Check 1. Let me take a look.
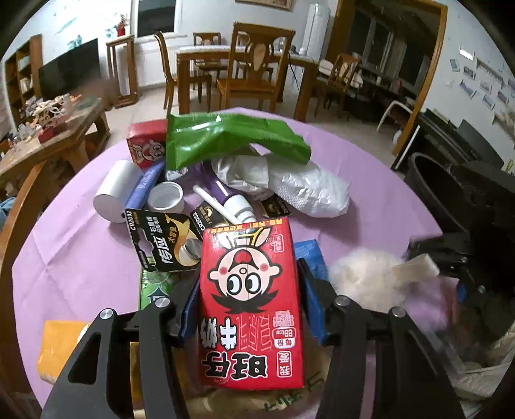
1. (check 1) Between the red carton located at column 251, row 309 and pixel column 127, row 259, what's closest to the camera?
red carton located at column 251, row 309
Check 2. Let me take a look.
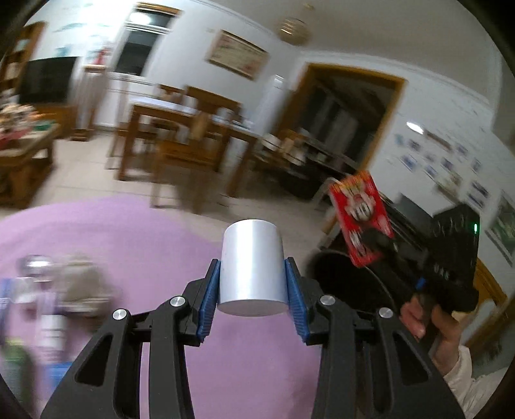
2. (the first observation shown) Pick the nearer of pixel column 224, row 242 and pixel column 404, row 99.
pixel column 224, row 242
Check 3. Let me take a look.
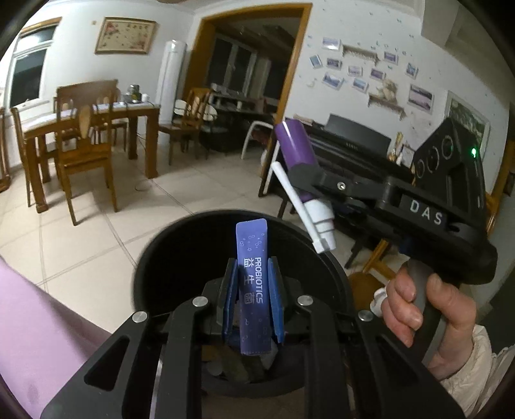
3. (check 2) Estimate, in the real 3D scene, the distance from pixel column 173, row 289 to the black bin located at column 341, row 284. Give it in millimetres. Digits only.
485
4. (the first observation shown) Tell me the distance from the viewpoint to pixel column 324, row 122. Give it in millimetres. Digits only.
2335
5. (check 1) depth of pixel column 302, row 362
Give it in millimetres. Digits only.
64
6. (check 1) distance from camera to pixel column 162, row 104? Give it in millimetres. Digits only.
2171
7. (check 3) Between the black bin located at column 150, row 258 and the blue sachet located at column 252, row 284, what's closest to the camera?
blue sachet
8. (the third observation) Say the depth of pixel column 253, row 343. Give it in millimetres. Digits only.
98
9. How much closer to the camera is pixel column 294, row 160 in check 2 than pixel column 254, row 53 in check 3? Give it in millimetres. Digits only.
922
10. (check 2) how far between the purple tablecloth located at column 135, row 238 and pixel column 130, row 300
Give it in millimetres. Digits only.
111
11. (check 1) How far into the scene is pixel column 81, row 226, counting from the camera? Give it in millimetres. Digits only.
156
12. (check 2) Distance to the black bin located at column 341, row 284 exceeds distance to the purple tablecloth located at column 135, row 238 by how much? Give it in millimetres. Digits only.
257
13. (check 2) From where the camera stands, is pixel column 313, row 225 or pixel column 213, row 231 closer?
pixel column 213, row 231
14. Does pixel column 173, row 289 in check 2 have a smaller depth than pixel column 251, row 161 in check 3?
yes
